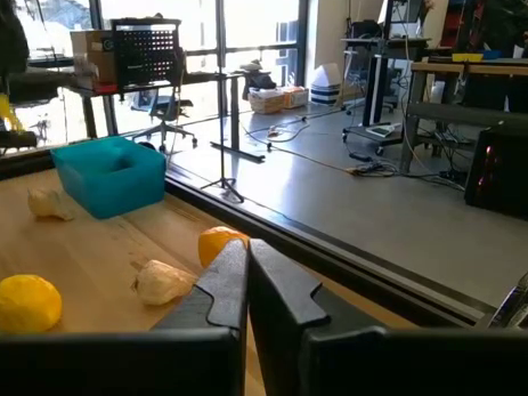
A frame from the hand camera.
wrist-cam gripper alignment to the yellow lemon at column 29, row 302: 165 mm left and 135 mm down.
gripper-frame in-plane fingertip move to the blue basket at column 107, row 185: 155 mm left and 108 mm down.
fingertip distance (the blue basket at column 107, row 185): 408 mm.
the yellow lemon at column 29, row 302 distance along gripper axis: 152 mm.
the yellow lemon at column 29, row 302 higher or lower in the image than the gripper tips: Lower.
